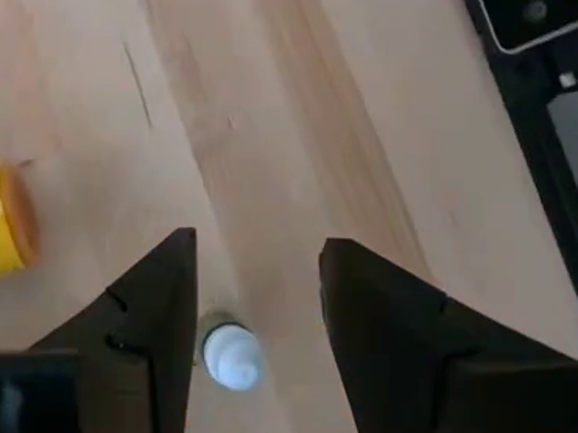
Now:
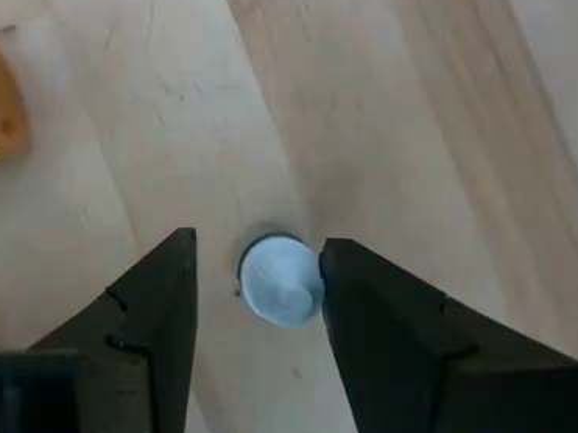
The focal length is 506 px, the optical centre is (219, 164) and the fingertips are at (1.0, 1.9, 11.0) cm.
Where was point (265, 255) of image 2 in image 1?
[223, 342]
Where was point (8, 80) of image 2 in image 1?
[28, 204]
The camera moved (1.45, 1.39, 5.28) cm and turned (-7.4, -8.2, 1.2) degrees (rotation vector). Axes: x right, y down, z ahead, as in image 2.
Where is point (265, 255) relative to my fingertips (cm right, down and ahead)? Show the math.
Match in image 1: (223, 342)
Lens distortion: small
Corrected for the turn = (223, 342) rotated by (7.4, 8.2, -1.2) degrees = (298, 272)
Disparity in x = 298 - 265 = 33 px
Pixels from centre = 298 - 219 = 79 px
Depth = (focal length * move right - pixels from centre * move ahead) / disparity = (506 * 1.45 - 79 * 5.28) / 33 = (733.7 - 417.12) / 33 = 316.58 / 33 = 9.6 cm
Right of the camera = (x - centre x) * depth / focal length = (265 - 219) * 9.6 / 506 = 0.9 cm
Down from the camera = (y - centre y) * depth / focal length = (255 - 164) * 9.6 / 506 = 1.7 cm
From the fingertips = (right, down, depth) - fingertips = (0.9, 1.7, 9.6) - (1.0, 1.9, 11.0) = (-0.1, -0.2, -1.4) cm
Would the fingertips close on that exact spot? yes
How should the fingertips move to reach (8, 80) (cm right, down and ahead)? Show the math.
Match in image 1: (28, 204)
Lens distortion: small
Corrected for the turn = (28, 204) rotated by (7.4, 8.2, -1.2) degrees = (108, 141)
Disparity in x = 108 - 8 = 100 px
Pixels from centre = 108 - 219 = -111 px
Depth = (focal length * move right - pixels from centre * move ahead) / disparity = (506 * 1.45 - (-111) * 5.28) / 100 = (733.7 - (-586.08)) / 100 = 1319.78 / 100 = 13.2 cm
Right of the camera = (x - centre x) * depth / focal length = (8 - 219) * 13.2 / 506 = -5.5 cm
Down from the camera = (y - centre y) * depth / focal length = (80 - 164) * 13.2 / 506 = -2.2 cm
From the fingertips = (right, down, depth) - fingertips = (-5.5, -2.2, 13.2) - (1.0, 1.9, 11.0) = (-6.5, -4.1, 2.2) cm
Would the fingertips close on that exact spot? no
